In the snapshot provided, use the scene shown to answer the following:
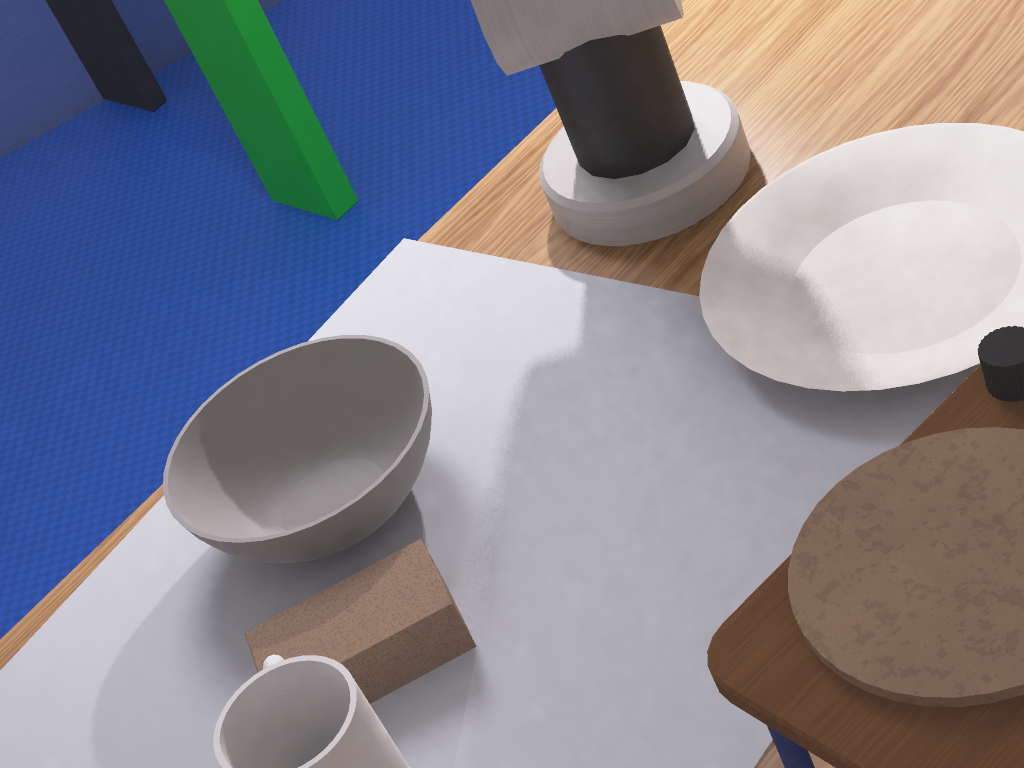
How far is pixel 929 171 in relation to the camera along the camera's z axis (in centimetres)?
108.9

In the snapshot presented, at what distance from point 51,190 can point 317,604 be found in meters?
2.463

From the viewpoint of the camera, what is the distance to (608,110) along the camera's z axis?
112.0 cm

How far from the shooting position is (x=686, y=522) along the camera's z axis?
965 mm

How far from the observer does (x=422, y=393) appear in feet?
3.433

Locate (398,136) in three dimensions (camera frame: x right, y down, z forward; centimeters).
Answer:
(-18.2, -39.7, 300.2)

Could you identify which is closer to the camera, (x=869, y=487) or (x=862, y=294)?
(x=869, y=487)

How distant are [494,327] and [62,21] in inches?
95.31

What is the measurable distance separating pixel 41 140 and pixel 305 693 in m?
2.755

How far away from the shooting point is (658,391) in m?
1.047

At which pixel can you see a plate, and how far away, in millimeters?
[875, 260], 1059 millimeters

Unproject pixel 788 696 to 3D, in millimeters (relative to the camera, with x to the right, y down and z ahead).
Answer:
(74, 84, 501)

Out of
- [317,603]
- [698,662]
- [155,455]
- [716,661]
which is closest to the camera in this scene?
[716,661]

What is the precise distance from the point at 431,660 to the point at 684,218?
342 millimetres

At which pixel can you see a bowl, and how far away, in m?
(303, 450), 1.104 m

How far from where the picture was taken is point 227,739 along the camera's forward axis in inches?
32.82

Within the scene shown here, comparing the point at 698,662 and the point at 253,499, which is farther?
the point at 253,499

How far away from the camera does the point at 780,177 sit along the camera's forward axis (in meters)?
1.114

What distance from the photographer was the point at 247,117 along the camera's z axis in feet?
9.305
